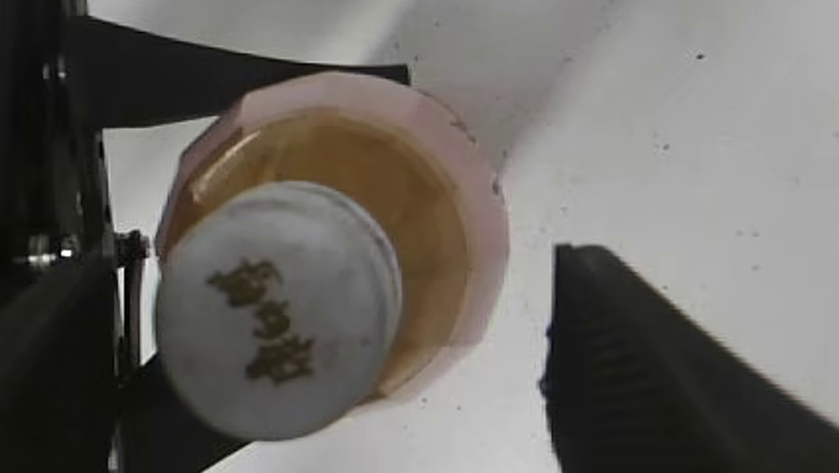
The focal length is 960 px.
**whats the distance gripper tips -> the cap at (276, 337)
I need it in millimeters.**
roughly 12 mm

